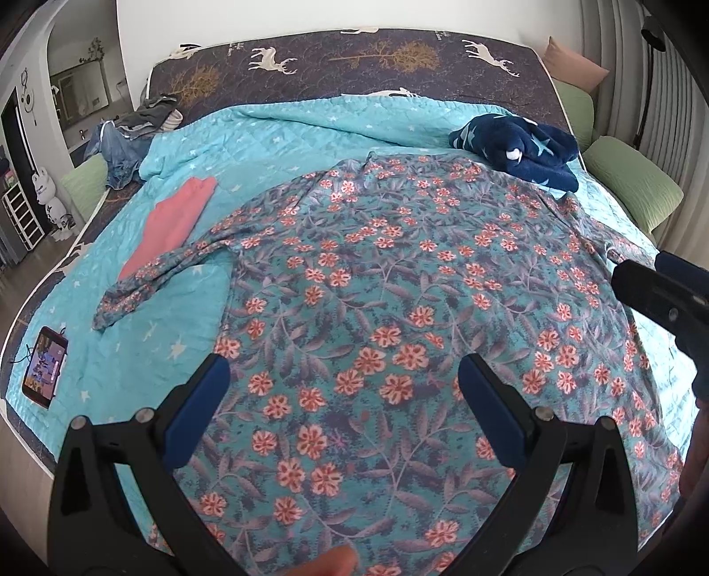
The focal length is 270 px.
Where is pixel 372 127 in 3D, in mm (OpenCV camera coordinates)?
(83, -447, 711)

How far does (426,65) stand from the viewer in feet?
2.66

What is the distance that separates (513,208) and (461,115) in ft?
2.06

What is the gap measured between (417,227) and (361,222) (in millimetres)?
64

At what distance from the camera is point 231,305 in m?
0.23

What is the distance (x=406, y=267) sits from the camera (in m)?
0.24

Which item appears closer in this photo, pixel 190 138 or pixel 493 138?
pixel 493 138

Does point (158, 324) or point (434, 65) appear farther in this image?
point (434, 65)

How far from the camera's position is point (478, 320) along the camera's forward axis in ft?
0.64

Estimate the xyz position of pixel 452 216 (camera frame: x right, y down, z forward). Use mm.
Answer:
(131, -77, 308)

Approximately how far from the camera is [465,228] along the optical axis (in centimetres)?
28.4

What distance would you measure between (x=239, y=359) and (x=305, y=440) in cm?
8.2

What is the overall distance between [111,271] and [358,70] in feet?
3.48

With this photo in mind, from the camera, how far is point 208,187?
0.51m

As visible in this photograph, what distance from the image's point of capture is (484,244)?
0.857ft

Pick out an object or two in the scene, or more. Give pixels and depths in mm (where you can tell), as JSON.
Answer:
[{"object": "turquoise quilt", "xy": [274, 129], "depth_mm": 761}, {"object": "folded pink cloth", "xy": [173, 222], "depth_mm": 459}, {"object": "phone", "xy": [44, 372]}, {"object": "teal floral garment", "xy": [399, 284], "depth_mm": 227}]

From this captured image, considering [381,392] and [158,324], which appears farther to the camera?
[158,324]

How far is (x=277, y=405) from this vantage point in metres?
0.16
